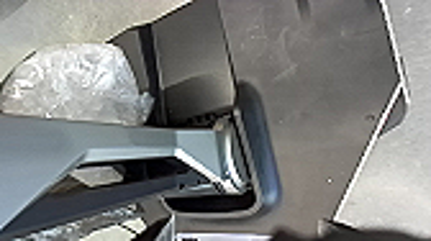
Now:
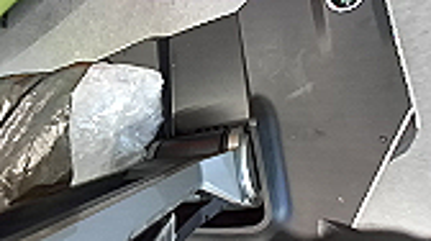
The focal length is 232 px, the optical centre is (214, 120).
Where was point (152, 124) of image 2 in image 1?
[139, 117]
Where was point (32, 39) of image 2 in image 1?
out of view
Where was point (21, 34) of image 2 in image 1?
out of view
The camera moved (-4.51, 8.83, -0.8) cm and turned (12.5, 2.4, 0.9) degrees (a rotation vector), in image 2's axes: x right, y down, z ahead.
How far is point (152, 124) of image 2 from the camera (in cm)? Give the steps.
Match in image 1: (139, 117)
Lens distortion: small
Corrected for the turn = (139, 117) rotated by (-12.5, -2.4, -0.9) degrees = (127, 170)
Disparity in y = 170 − 124 = 46 px
Pixels from centre = 170 − 120 = 50 px
Depth = (focal length × move down − pixels from centre × move ahead) / disparity = (232 × 8.83 − 50 × (-0.8)) / 46 = (2048.56 − (-40)) / 46 = 2088.56 / 46 = 45.4 cm
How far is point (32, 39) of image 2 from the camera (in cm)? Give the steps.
Match in image 1: out of view, so can't triangulate
Estimated depth ≈ 107.3 cm
